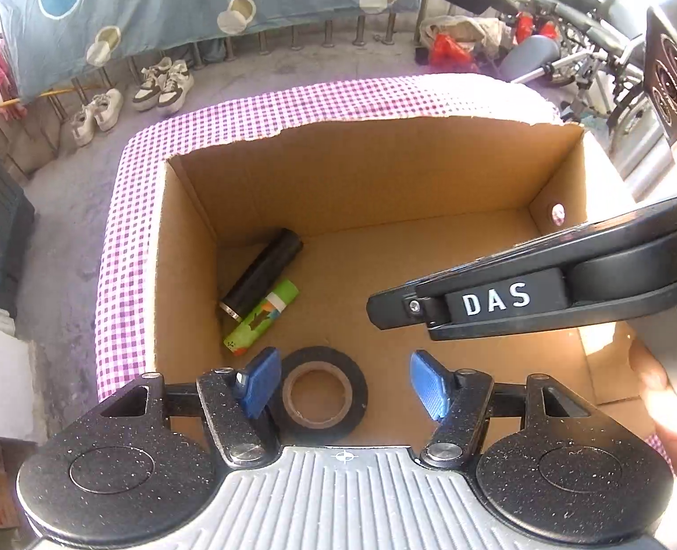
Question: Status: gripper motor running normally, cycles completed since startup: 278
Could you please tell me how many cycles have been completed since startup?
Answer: 278 cycles

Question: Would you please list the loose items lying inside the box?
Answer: Black tube, green tube, roll of dark tape

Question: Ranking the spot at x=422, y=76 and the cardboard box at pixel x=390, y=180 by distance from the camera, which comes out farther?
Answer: The spot at x=422, y=76.

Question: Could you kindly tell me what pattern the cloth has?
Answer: Purple and white checks

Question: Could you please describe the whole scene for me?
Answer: A gripper with blue pads is held over an open cardboard box containing a black tube, a green tube and a roll of dark tape. The box rests on a purple and white checked cloth, and a black arm marked "DAS" reaches in from the right. Shoes and part of a bike are visible in the background.

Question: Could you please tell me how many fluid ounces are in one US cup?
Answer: 8 fluid ounces

